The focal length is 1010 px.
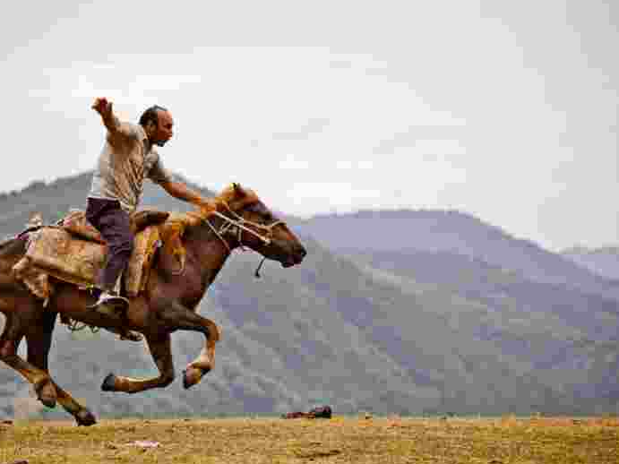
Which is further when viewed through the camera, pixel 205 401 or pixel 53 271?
pixel 205 401

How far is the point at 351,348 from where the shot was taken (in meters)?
71.9

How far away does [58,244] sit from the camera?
1218 centimetres

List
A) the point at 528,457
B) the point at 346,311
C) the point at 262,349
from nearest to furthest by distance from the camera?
1. the point at 528,457
2. the point at 262,349
3. the point at 346,311

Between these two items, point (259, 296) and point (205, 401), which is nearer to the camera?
point (205, 401)

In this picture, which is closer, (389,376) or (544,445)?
(544,445)

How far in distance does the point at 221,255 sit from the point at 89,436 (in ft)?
9.29

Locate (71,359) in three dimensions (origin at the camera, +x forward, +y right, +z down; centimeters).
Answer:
(5285, -1265, 678)

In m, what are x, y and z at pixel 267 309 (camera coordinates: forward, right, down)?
(70.82, -2.97, 5.46)

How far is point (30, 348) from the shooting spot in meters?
12.9

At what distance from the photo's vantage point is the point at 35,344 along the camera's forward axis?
1283cm

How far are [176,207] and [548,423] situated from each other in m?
54.8

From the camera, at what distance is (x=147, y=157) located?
1244 centimetres

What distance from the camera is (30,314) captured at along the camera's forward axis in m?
12.6

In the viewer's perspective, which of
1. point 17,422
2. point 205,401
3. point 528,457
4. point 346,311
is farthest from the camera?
point 346,311

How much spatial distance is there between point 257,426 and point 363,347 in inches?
2420

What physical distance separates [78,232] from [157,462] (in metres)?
3.50

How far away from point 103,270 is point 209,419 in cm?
370

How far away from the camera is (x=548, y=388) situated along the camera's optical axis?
78054mm

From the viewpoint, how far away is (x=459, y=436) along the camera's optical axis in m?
12.2

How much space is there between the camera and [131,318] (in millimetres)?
12139

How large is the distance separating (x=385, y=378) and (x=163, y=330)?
191 ft

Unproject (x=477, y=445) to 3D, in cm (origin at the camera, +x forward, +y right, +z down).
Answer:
(1164, 192, 246)
